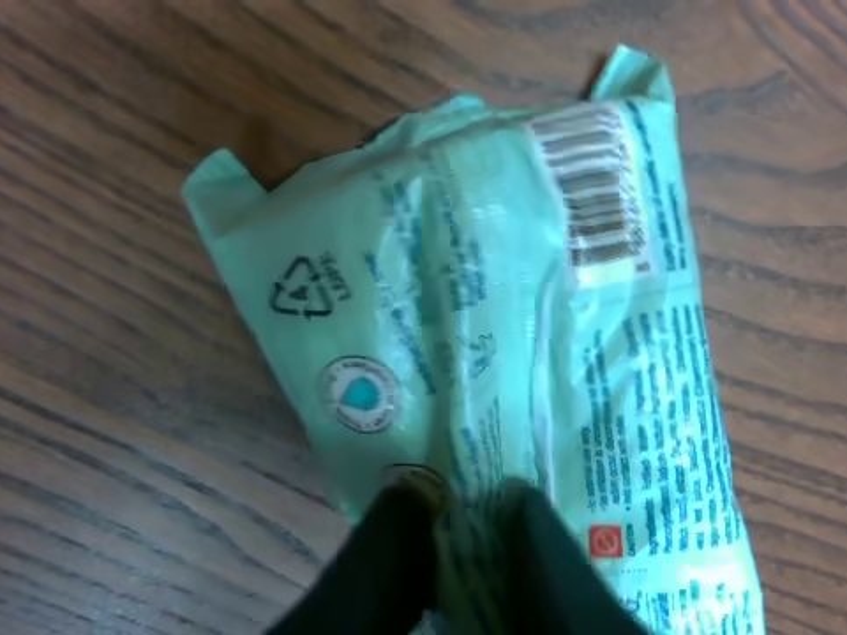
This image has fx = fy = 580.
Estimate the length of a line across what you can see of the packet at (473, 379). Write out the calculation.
Real span ≈ 6.4 cm
Opposite edges: (296, 411), (706, 338)
Span in the image = sqrt((706 - 296)^2 + (411 - 338)^2) = 416 px
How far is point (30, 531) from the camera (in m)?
0.11
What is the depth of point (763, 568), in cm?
13.3
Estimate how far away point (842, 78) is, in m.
0.12
